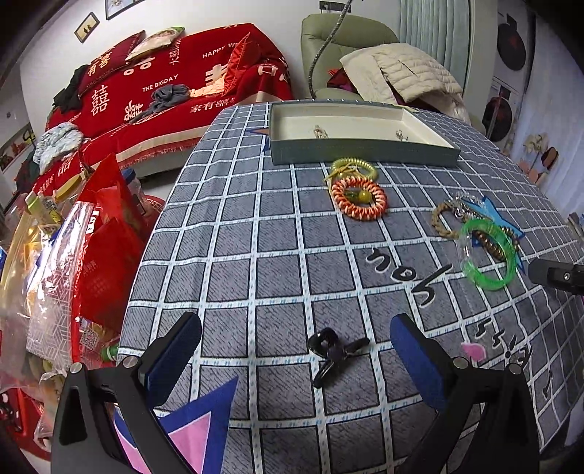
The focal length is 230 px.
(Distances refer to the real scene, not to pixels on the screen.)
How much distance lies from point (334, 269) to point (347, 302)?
0.097 feet

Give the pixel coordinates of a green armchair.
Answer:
(343, 40)

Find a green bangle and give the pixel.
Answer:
(489, 255)

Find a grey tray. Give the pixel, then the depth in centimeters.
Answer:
[365, 153], 26.5 centimeters

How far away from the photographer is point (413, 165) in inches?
10.86

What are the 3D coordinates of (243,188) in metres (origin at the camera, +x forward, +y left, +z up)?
(0.244, 0.058, 0.069)

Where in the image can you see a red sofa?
[204,58]

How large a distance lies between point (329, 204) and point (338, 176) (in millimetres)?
47

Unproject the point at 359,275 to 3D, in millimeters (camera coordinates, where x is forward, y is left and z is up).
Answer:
(168, -50, -20)

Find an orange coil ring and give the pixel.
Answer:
[358, 198]

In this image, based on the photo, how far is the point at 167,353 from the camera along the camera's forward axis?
0.230ft

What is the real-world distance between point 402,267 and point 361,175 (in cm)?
11.9

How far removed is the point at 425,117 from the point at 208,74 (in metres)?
1.412

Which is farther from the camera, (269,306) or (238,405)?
(269,306)

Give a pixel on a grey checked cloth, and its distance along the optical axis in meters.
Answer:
(256, 255), 0.183 meters

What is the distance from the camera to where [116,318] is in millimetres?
267

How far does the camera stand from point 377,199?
8.22 inches

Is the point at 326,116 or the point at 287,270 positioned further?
the point at 326,116

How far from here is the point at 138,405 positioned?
4.2cm

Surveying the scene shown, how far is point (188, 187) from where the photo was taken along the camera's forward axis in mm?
254

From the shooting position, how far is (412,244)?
18.5cm

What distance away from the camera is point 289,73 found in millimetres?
1310
